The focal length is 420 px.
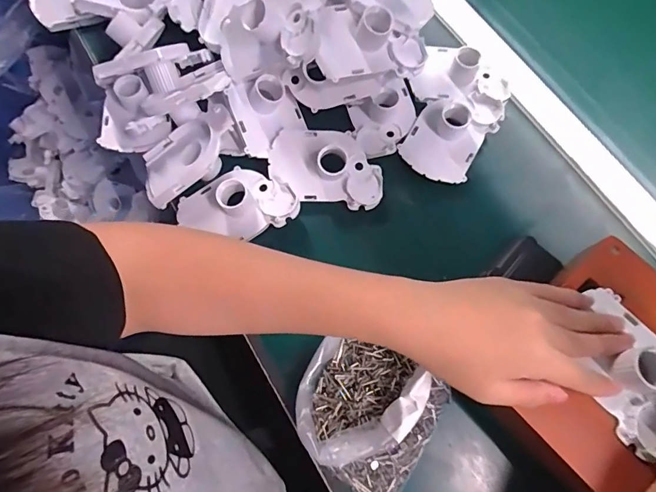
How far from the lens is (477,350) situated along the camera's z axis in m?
0.24

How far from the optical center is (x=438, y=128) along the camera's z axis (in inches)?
15.82

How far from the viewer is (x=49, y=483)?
0.616 ft

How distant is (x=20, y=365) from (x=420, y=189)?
32.6 cm

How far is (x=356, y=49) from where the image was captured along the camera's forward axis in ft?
1.20

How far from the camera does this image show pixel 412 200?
1.307 feet

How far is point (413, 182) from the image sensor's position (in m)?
0.40

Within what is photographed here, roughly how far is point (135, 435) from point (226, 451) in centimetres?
11.3

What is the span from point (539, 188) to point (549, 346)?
0.21 metres

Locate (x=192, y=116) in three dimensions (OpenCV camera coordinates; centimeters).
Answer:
(-12.6, -12.0, 39.3)

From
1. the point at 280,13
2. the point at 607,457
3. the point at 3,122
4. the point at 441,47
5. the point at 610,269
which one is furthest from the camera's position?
the point at 3,122

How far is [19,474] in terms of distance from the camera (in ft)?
0.58

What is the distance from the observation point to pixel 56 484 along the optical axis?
0.19m

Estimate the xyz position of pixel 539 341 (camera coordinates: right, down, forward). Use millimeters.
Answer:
(122, 55, 246)

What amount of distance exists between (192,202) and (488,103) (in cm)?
29.7

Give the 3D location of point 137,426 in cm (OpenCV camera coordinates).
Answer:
(-10.5, 10.0, 23.6)

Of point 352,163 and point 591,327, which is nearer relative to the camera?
point 591,327

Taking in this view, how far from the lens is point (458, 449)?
53.2cm

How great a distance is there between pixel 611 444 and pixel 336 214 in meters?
0.26

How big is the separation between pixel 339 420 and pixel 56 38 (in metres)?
0.82

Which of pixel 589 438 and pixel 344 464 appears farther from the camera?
pixel 344 464

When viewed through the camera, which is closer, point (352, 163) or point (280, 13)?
point (280, 13)

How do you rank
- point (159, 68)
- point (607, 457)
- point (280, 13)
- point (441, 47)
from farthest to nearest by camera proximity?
1. point (441, 47)
2. point (159, 68)
3. point (280, 13)
4. point (607, 457)
